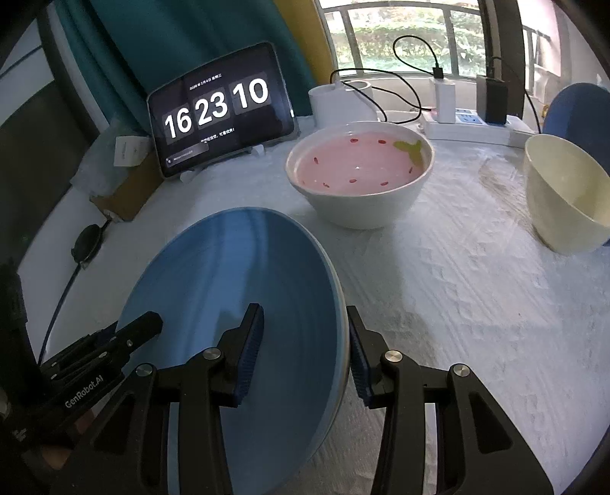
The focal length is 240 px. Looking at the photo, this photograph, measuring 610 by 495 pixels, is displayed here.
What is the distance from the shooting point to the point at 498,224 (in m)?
0.151

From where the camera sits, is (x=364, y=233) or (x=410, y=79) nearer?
(x=364, y=233)

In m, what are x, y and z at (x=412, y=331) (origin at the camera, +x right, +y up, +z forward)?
(0.069, -0.052, 0.129)

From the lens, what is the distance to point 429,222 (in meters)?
0.176

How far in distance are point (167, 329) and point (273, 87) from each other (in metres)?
0.337

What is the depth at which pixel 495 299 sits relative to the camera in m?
0.119

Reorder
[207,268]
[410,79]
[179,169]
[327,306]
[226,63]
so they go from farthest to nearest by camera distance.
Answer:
[410,79] → [179,169] → [226,63] → [207,268] → [327,306]

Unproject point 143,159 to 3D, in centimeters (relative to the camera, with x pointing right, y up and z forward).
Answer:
(-27.8, 15.7, 32.4)

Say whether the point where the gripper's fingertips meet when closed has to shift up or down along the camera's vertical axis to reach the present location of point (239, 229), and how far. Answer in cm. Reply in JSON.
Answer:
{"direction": "up", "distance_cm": 5.1}

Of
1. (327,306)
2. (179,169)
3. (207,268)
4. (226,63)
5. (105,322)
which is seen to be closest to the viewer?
(327,306)

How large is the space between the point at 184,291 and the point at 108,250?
27.6cm

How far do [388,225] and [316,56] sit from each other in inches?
11.34

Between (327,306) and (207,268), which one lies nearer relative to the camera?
(327,306)

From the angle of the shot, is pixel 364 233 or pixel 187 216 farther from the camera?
pixel 187 216

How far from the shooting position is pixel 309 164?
0.671ft

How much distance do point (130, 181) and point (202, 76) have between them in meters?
0.212

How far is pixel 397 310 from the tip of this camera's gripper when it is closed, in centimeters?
6.2

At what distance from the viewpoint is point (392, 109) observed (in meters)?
0.330

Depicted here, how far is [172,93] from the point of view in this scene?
29.2cm

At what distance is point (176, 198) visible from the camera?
1.055 feet

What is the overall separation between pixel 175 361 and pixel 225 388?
0.113 metres

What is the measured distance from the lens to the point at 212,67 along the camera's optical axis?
27.6 centimetres

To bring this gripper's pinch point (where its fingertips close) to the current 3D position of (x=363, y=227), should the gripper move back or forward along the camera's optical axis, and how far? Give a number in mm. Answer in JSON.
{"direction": "forward", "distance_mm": 47}

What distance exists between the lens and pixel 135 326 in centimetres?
13.5

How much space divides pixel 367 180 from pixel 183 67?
389mm

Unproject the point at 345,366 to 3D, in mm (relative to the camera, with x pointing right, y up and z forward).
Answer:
(16, -42, 76)

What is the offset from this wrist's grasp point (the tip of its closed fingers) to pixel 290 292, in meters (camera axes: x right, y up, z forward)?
(-0.008, 0.012, 0.003)
